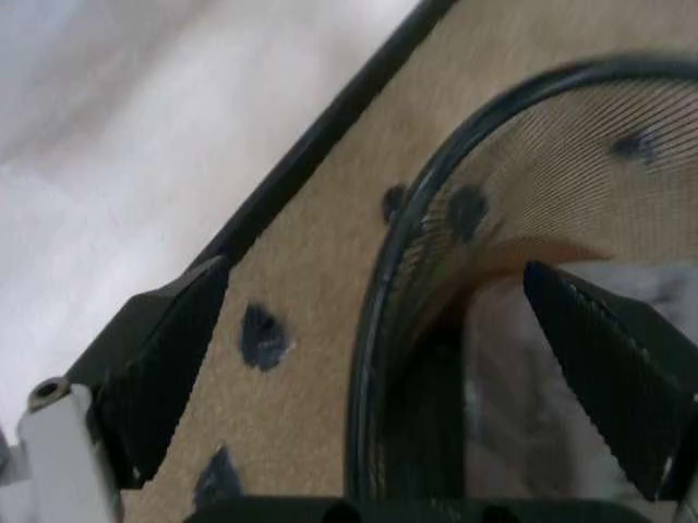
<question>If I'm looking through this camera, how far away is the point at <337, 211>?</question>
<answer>45.1 cm</answer>
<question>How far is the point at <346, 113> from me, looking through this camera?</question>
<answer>42.4 cm</answer>
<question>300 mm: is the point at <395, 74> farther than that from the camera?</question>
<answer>yep</answer>
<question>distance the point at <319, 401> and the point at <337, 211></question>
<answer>17.7 cm</answer>
